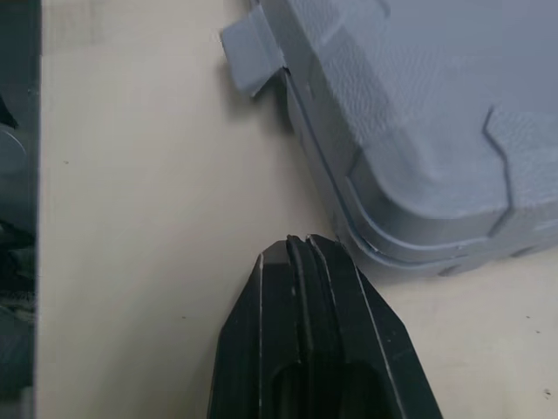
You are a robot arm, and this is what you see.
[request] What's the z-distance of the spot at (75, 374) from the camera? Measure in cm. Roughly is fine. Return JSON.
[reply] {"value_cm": 9}
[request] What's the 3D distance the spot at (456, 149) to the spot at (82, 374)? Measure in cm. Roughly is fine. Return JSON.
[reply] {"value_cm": 10}
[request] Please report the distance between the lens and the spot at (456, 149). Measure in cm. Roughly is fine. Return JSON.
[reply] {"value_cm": 7}
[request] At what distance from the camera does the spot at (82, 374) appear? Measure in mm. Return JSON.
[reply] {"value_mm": 86}
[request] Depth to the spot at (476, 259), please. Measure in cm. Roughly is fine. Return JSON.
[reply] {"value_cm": 8}
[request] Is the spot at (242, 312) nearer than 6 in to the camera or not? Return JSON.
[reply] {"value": true}
